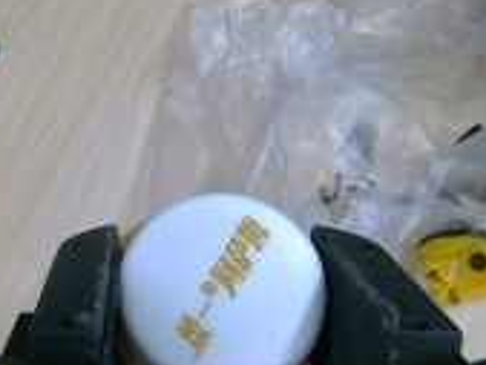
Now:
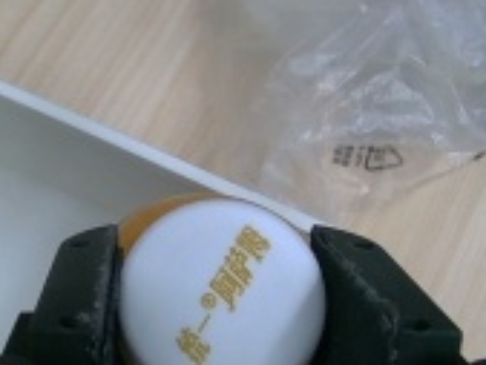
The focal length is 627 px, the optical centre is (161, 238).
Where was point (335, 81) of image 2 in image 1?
hidden
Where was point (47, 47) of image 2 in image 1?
hidden
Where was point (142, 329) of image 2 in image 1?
moved
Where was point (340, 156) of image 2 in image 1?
out of view
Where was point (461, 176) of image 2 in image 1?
out of view
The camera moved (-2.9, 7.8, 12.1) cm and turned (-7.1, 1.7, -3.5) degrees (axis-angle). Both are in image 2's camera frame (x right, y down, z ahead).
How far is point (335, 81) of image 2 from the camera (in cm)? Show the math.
Same point in image 1: hidden, so can't triangulate
Depth by eye ≈ 22.5 cm
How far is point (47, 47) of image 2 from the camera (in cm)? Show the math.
Same point in image 1: hidden, so can't triangulate
Depth by eye ≈ 29.5 cm
